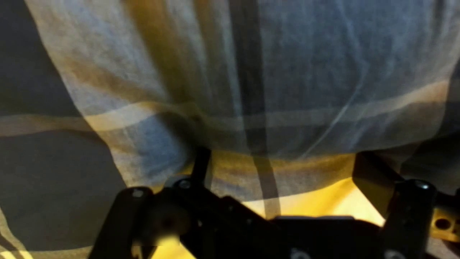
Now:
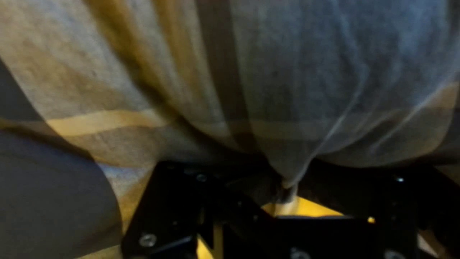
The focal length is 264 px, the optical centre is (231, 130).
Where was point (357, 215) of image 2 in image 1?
on the gripper
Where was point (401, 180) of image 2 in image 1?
on the gripper
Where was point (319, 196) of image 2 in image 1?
moved
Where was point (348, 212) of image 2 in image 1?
on the gripper
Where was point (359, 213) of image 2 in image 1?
on the gripper
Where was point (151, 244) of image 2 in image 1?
on the gripper
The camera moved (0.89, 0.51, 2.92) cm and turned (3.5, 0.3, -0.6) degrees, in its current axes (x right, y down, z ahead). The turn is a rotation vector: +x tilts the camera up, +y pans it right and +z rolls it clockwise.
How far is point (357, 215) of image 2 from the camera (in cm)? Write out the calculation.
Match in image 1: it moves with the camera, so can't triangulate
Estimated depth ≈ 8.8 cm
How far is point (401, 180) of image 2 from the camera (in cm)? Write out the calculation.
Match in image 1: it moves with the camera, so can't triangulate
Estimated depth ≈ 10.1 cm
